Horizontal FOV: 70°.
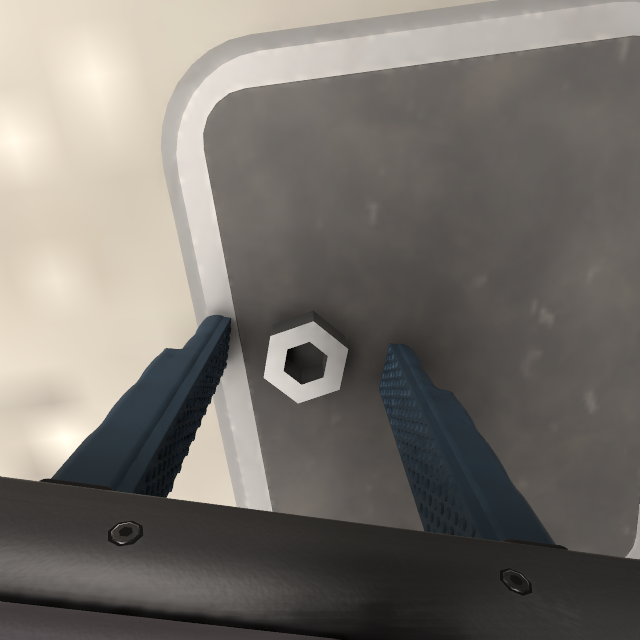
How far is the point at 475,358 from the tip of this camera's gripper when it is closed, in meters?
0.078

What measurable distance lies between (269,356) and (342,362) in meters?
0.031

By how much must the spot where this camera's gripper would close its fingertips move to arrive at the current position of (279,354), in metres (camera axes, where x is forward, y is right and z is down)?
(-0.015, -0.011, -0.001)

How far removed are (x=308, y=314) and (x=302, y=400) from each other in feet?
0.123

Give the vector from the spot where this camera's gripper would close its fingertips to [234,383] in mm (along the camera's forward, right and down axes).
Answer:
(7, -34, 14)

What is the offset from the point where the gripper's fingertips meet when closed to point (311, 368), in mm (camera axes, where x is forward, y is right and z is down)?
(2, 2, 6)

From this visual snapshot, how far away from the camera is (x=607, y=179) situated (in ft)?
0.622

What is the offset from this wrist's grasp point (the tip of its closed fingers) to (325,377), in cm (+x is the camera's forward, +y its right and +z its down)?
(-1.2, 0.8, 0.9)

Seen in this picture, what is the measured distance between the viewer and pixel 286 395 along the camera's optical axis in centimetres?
21.6

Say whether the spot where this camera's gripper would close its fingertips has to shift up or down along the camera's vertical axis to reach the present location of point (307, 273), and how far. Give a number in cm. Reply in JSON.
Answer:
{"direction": "up", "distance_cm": 3.6}

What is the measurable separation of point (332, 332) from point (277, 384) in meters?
0.032

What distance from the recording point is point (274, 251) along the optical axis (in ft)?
0.641

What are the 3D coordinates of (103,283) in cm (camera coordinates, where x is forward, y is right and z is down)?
(42.1, -19.9, -3.4)

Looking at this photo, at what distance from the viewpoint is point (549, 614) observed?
65 millimetres

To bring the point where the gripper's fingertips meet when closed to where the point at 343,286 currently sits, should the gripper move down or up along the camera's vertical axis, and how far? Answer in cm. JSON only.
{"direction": "up", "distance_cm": 3.0}

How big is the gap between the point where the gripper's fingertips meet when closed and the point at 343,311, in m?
0.026

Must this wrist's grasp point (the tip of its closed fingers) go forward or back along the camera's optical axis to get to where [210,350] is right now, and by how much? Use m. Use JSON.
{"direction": "back", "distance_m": 0.045}

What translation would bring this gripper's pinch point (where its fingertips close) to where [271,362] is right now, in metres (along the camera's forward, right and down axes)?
(-0.014, -0.015, 0.002)

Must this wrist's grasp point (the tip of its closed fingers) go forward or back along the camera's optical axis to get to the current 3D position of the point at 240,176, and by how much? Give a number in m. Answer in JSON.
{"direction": "back", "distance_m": 0.021}

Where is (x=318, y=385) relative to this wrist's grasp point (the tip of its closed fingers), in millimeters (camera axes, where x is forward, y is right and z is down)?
(-11, 5, 12)
